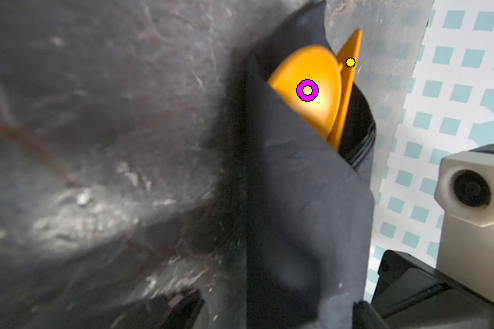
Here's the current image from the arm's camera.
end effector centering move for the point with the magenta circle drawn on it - right by 1.0 cm / up by 7.1 cm
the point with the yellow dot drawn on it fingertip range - 9.3 cm
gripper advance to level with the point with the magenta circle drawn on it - 2.2 cm
